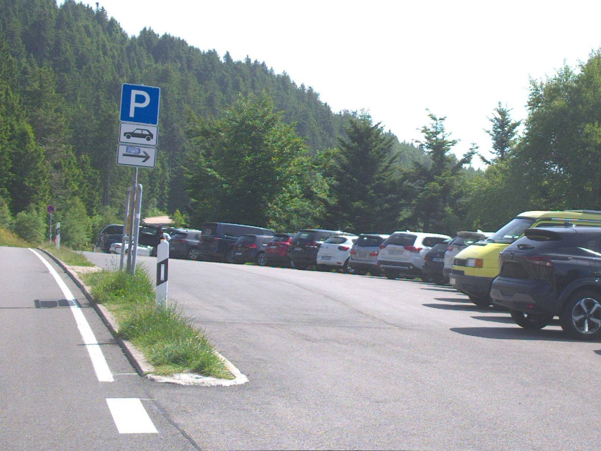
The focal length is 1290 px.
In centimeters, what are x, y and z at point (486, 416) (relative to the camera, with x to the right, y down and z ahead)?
(148, 151, 1024)

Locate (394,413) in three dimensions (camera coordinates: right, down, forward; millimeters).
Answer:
(752, 1491, 10263)

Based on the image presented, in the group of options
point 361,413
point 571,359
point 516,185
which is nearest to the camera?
point 361,413

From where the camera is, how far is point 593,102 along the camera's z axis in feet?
150

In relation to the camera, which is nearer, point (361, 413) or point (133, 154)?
point (361, 413)

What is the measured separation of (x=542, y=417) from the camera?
10.5m

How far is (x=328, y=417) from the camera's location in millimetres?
9669

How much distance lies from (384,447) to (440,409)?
1.95 metres

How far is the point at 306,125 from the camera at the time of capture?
2906 inches

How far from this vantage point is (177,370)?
37.4 feet

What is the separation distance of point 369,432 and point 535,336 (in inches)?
378

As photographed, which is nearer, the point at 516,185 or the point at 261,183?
the point at 516,185

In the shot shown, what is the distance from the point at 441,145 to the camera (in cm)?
6445

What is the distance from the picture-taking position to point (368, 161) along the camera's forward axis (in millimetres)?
64323

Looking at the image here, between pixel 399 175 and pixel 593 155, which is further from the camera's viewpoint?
pixel 399 175

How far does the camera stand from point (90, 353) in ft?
43.6

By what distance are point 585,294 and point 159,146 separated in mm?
6783

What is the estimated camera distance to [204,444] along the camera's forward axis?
8.26 meters

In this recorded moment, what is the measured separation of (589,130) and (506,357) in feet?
105

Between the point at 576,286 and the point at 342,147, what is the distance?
2182 inches

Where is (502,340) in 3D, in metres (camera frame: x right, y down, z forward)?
(2.74, 1.55, 17.47)

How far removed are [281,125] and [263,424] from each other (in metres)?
63.9

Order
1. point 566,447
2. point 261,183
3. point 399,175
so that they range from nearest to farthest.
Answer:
1. point 566,447
2. point 399,175
3. point 261,183
